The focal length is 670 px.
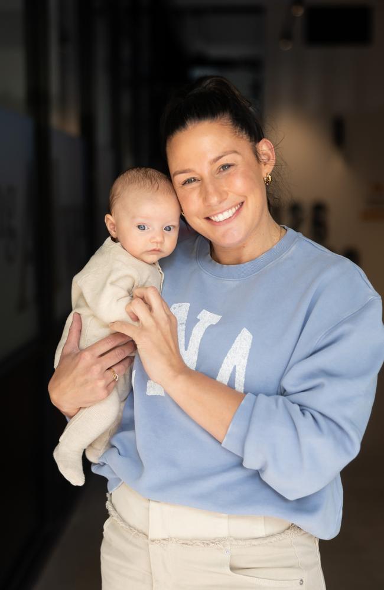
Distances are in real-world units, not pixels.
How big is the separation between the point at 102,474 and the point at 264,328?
0.54 meters

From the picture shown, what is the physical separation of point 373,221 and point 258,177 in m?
7.05

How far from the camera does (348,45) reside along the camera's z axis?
798 cm

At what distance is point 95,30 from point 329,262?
140 inches

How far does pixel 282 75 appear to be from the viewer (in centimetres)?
811

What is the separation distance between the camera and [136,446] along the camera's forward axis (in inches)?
58.6

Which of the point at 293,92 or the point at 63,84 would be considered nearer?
the point at 63,84

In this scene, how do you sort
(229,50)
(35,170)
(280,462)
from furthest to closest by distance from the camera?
(229,50), (35,170), (280,462)

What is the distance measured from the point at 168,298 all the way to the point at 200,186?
27 centimetres

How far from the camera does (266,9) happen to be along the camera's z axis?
7.98 metres

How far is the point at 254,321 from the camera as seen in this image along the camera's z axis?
53.6 inches

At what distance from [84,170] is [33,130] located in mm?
1091

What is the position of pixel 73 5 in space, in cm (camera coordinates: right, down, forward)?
(-68, -166, 382)

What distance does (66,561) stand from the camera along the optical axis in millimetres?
3082

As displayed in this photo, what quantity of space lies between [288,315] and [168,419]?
33cm

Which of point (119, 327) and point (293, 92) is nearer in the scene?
point (119, 327)

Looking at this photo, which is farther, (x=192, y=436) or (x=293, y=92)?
(x=293, y=92)

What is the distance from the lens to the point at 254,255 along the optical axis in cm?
150

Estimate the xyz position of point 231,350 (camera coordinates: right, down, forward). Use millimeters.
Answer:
(82, 113, 1367)

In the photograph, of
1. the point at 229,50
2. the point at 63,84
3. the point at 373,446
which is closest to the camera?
the point at 63,84

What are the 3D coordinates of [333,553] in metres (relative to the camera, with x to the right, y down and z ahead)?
(0.67, 1.22, 3.17)

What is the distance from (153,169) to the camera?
1.59 m

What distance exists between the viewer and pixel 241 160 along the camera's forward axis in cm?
145
